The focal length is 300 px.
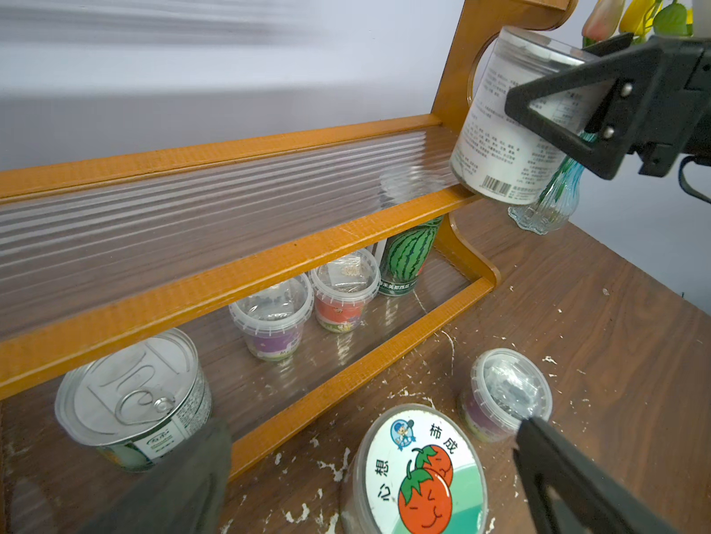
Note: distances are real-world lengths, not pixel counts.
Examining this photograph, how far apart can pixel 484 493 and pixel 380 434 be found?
7.1cm

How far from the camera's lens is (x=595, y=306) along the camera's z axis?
43.5 cm

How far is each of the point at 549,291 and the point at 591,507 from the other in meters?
0.451

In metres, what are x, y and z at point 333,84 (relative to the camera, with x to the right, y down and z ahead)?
(-0.040, -0.313, 0.550)

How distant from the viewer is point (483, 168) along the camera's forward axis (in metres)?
0.231

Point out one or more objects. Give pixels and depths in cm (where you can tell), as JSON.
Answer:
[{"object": "white lid", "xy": [494, 138], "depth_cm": 21.6}, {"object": "watermelon-print can", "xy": [408, 252], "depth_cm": 31.3}, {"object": "clear lidded plastic cup", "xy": [505, 393]}, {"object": "silver pull-tab can", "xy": [129, 397], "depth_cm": 19.7}]

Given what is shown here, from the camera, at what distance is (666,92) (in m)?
0.157

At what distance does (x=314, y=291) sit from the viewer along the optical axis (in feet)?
0.906

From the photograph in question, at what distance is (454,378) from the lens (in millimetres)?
325

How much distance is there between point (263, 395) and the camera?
279 millimetres

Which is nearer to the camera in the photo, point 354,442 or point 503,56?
point 503,56

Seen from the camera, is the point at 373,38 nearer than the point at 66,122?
No

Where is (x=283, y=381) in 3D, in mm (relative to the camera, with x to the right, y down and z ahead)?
(-68, 102, 291)

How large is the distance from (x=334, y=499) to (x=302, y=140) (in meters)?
0.289

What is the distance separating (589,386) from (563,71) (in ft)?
1.102

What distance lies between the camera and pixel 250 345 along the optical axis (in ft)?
0.896

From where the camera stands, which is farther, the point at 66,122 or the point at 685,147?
the point at 66,122

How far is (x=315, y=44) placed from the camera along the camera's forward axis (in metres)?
0.490
